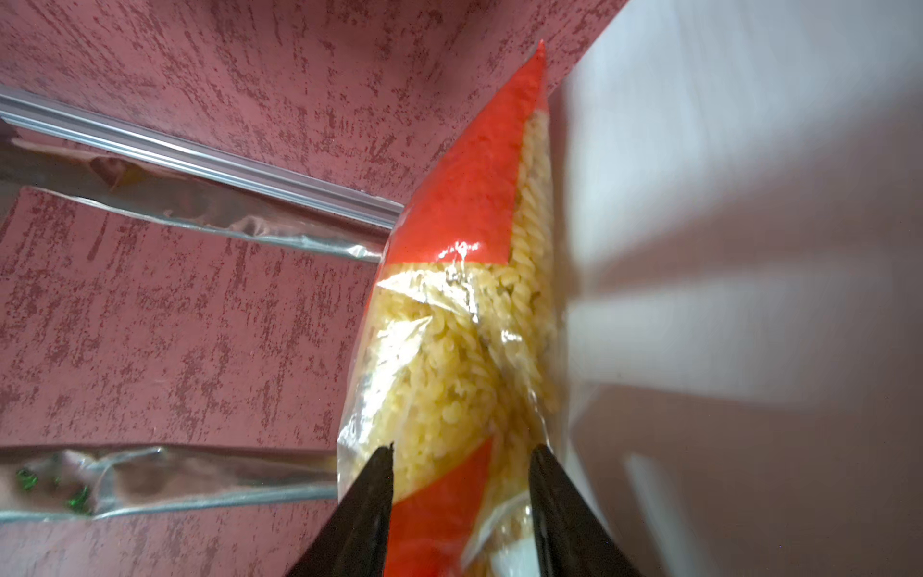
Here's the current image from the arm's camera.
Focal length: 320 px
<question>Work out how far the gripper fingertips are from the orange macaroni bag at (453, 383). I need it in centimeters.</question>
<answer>roughly 2.2 cm</answer>
